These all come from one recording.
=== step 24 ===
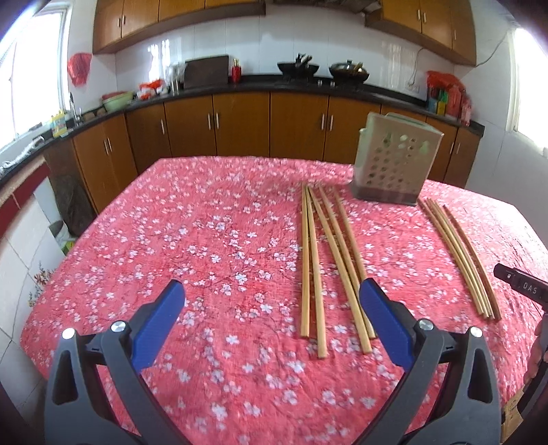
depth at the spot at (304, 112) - 1.236 m
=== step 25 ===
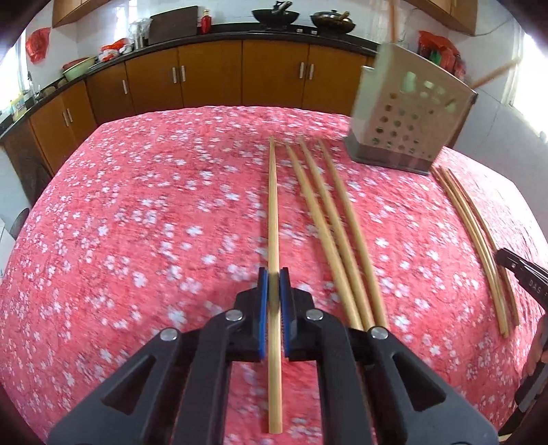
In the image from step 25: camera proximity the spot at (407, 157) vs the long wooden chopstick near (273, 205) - the long wooden chopstick near (273, 205)
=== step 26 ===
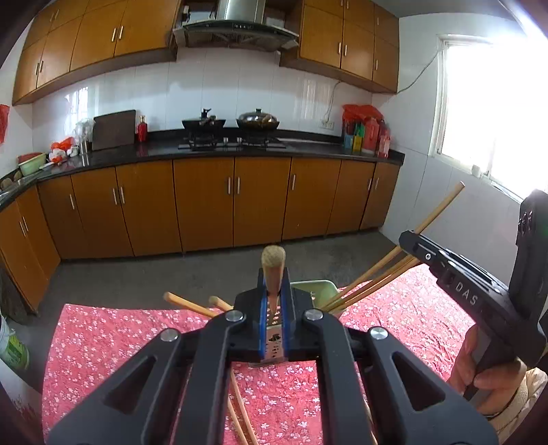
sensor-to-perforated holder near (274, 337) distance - 0.243 m
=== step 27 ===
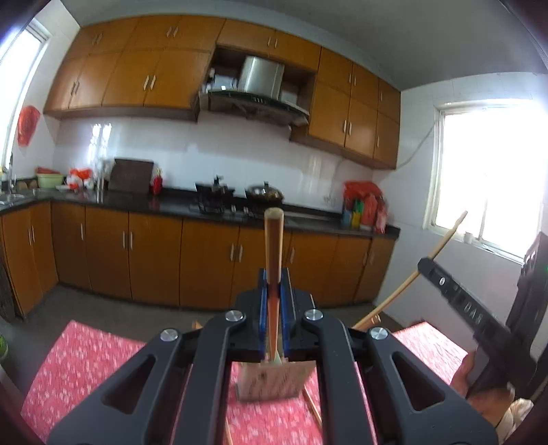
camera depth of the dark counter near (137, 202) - 1.274 m
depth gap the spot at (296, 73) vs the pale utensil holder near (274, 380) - 1.301 m
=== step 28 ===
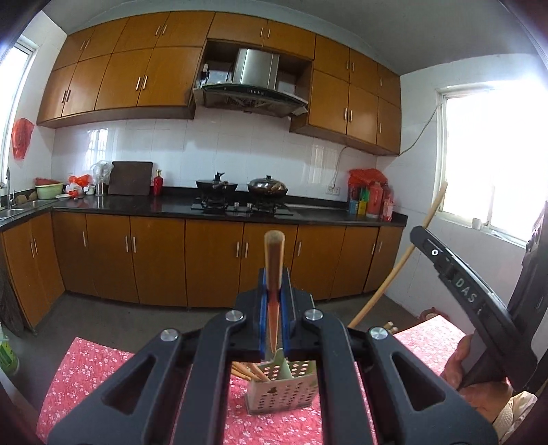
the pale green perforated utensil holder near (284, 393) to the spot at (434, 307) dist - 1.722 m
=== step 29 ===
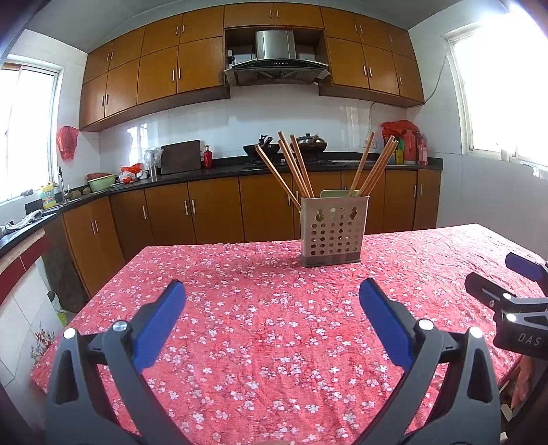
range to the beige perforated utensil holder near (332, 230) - 0.402 m
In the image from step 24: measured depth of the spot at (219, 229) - 0.263 m
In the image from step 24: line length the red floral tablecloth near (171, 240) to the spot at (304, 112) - 1.287 m
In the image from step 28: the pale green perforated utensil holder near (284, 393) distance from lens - 0.264 m
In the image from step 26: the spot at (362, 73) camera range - 1.366 m
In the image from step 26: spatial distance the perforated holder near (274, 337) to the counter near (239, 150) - 1.172 m
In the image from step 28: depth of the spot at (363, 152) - 2.152 m
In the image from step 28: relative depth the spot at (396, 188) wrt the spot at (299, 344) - 1.871 m
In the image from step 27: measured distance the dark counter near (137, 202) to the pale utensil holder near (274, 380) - 1.448 m
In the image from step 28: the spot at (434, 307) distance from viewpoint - 1.275 m
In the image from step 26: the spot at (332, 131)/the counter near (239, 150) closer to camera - the counter near (239, 150)
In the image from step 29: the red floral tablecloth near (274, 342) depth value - 0.241 m
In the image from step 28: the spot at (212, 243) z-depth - 1.331 m
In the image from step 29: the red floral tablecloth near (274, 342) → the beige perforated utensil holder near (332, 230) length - 0.242 m
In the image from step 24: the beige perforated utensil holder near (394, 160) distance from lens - 0.278 m
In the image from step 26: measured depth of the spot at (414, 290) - 0.488 m
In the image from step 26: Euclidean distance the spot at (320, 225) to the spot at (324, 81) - 1.399 m
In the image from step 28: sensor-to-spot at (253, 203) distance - 1.605 m
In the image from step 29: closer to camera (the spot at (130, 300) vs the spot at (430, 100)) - the spot at (130, 300)
